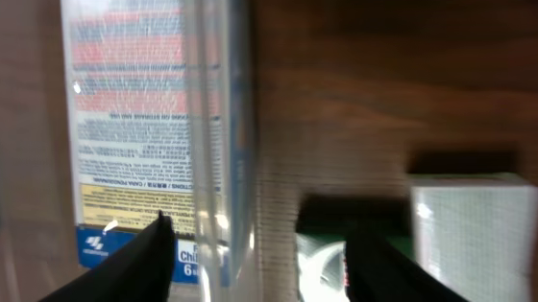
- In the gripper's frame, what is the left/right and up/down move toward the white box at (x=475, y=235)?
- right: 10.4 centimetres, down: 3.8 centimetres
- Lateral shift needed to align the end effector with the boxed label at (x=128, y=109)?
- left: 7.7 centimetres
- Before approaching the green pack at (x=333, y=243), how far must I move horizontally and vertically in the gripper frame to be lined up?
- right: 4.0 centimetres, down: 5.5 centimetres
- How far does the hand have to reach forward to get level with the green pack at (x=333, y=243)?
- 5.4 centimetres
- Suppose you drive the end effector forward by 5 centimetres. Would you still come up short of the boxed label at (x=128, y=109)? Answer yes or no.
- yes
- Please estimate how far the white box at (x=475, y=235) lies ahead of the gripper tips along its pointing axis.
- 4.3 centimetres
